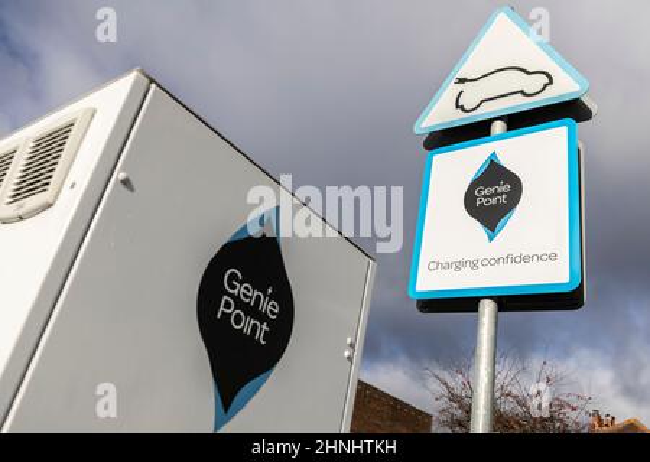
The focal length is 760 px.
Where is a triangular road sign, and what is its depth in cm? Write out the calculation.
Location: (501, 77)
Edge pixels: (415, 124), (558, 54)
Size in the image = √((558 - 415)² + (124 - 54)²) = 159 px
Physical size ≈ 57.9 cm
Distance = focal length · physical size / size in the image = 760 · 57.9 / 159 = 276.8 cm
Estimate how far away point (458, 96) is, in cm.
281.9
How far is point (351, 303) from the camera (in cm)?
195.0
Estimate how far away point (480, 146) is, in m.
2.60
